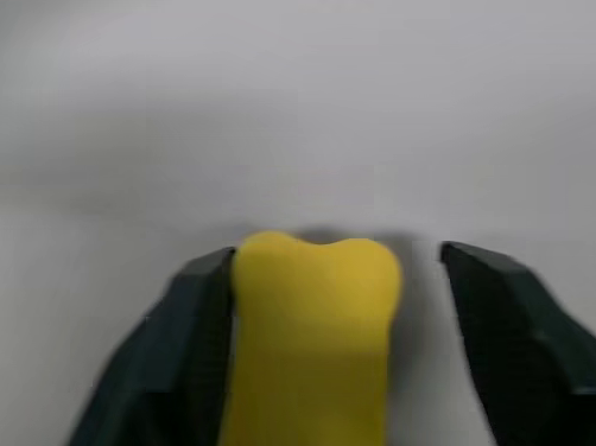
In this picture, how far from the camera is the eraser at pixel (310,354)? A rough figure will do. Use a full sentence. The eraser at pixel (310,354) lies at roughly 4 inches from the camera.
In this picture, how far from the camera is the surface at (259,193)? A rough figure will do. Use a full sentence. The surface at (259,193) lies at roughly 5 inches from the camera.
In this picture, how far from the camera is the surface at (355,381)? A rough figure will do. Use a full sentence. The surface at (355,381) lies at roughly 3 inches from the camera.
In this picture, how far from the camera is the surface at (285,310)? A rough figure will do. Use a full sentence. The surface at (285,310) lies at roughly 4 inches from the camera.
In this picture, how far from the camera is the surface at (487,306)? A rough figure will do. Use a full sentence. The surface at (487,306) lies at roughly 3 inches from the camera.
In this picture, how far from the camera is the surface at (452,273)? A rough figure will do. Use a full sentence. The surface at (452,273) lies at roughly 4 inches from the camera.
